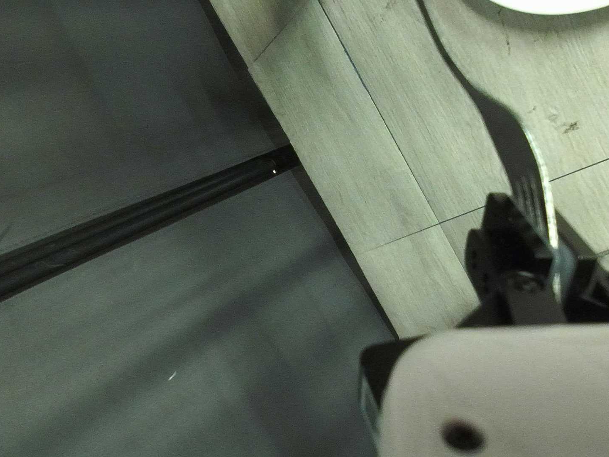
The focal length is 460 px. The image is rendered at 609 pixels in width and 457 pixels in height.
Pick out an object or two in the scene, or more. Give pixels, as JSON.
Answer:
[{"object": "black fork", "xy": [510, 136]}]

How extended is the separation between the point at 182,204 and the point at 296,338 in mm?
239

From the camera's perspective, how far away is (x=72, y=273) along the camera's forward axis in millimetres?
528

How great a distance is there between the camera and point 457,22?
0.435 m

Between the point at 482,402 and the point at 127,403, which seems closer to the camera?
the point at 482,402

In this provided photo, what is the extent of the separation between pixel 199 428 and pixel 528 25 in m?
0.534

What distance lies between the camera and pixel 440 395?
0.070 m

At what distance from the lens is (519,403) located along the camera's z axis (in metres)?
0.067

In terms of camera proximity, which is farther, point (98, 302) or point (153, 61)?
point (153, 61)

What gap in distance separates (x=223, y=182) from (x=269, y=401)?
1.019 feet

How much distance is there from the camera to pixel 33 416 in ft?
1.504

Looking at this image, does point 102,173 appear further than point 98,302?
Yes

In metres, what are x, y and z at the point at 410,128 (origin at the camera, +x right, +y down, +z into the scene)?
(0.121, -0.115, 0.516)

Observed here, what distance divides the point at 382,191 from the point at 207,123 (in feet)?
0.945

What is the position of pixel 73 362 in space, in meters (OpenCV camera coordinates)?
(-0.241, 0.140, 0.493)

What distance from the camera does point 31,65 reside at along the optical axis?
0.558m

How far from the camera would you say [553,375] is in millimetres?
70

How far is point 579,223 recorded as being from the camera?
42.9 centimetres
